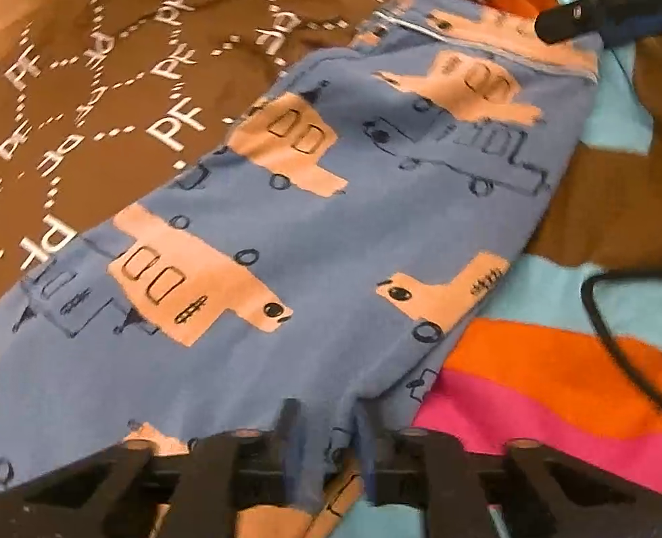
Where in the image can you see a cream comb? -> Cream comb not found
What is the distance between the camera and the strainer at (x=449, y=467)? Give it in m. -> Not in view
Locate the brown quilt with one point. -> (x=67, y=103)
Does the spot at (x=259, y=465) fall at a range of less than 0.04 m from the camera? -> Nope
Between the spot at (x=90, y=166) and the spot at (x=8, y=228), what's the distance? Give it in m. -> 0.058
